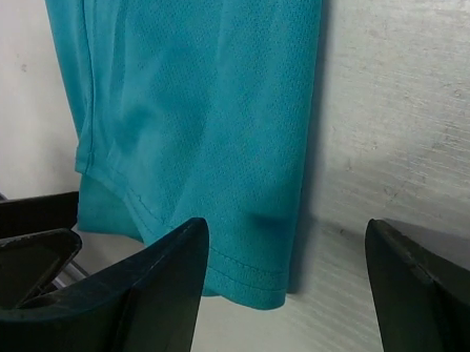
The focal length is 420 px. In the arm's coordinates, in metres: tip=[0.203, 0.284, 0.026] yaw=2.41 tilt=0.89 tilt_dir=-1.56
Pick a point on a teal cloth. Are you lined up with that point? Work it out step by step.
Teal cloth: pixel (185, 19)
Where the gripper would land if lowered vertically: (313, 207)
Offset right in the image ≈ -0.065 m
Offset up in the image ≈ 0.074 m
Image right, in the arm's axes = (cos(yaw), sin(yaw)) = (cos(2.41), sin(2.41)) = (-0.744, 0.668)
Image up, in the arm's axes = (-sin(yaw), cos(yaw)) = (-0.668, -0.744)
Move = offset right × image right + offset up × image up = -0.065 × (-0.744, 0.668) + 0.074 × (-0.668, -0.744) = (-0.001, -0.098) m
New position = tip + move = (0.203, 0.284) + (-0.001, -0.098) = (0.202, 0.186) m
Length of the move = √((-0.001)² + (-0.098)²) = 0.098 m
Lined up (within 0.02 m)? 0.098 ≥ 0.02, so no
